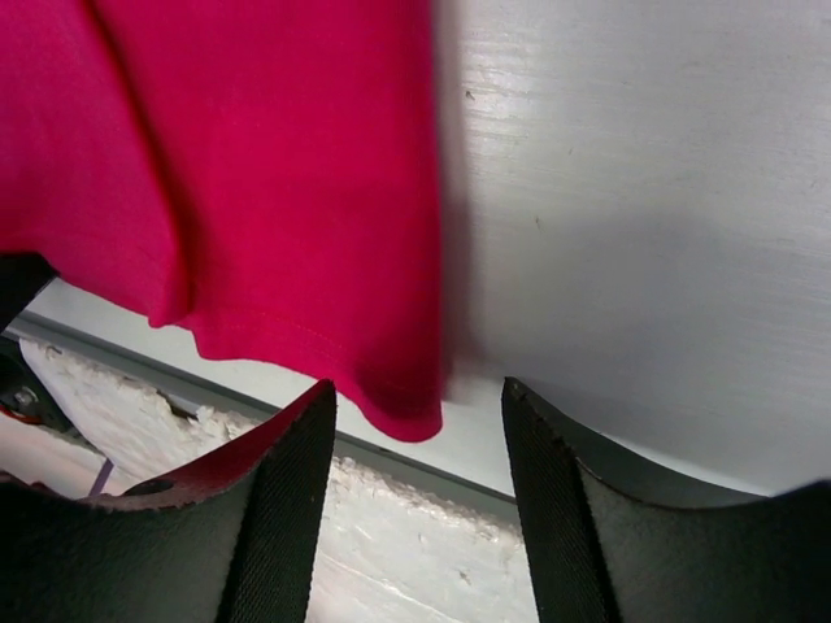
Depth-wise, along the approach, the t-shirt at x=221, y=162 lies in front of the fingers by 4 cm.
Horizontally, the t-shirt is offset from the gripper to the left.
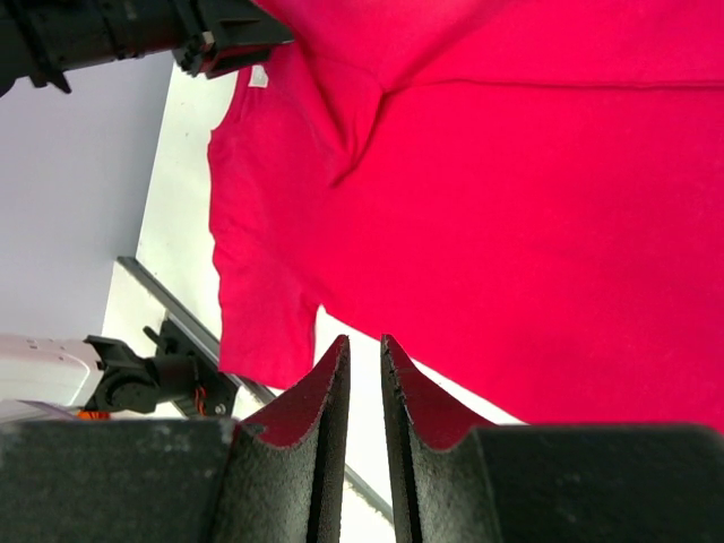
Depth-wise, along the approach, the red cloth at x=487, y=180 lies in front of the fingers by 21 cm.
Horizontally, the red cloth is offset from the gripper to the right.
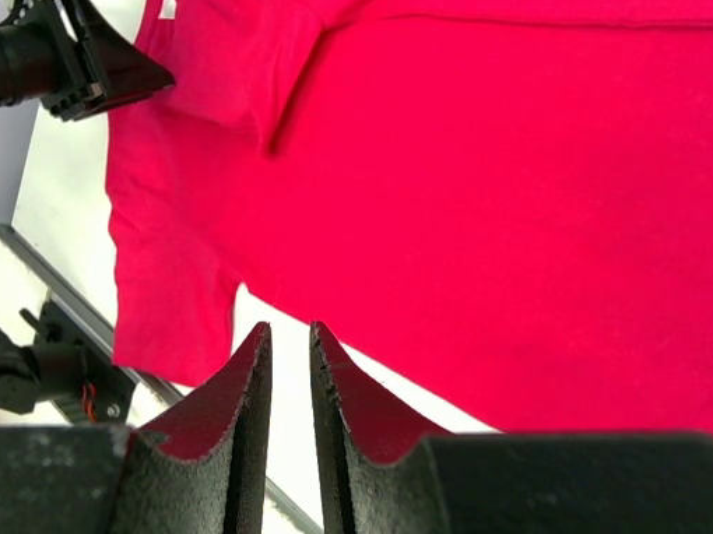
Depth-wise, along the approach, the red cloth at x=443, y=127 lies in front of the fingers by 22 cm.
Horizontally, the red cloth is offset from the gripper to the right.
